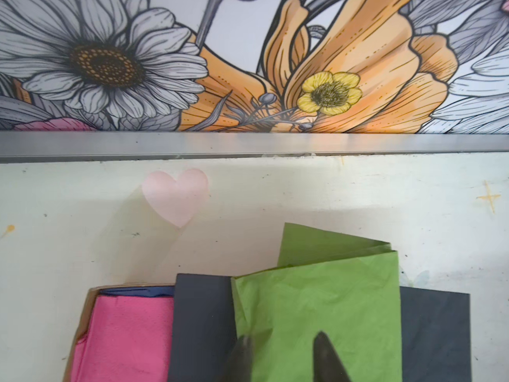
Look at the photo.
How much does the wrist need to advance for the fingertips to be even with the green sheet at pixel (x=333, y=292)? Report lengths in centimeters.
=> 5.3 cm
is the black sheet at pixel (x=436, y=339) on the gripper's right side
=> Yes
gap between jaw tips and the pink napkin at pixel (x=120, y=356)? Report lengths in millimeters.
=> 115 mm
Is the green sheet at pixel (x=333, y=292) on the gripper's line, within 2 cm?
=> No
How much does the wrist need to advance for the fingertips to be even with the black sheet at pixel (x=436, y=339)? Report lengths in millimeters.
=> 52 mm
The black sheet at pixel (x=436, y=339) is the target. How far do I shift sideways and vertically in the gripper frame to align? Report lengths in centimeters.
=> Right by 10.1 cm, then down by 6.4 cm
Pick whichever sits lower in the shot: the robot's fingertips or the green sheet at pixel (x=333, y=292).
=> The robot's fingertips
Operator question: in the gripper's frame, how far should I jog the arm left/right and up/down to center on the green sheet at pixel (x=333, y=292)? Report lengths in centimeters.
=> Right by 3.0 cm, then down by 2.6 cm
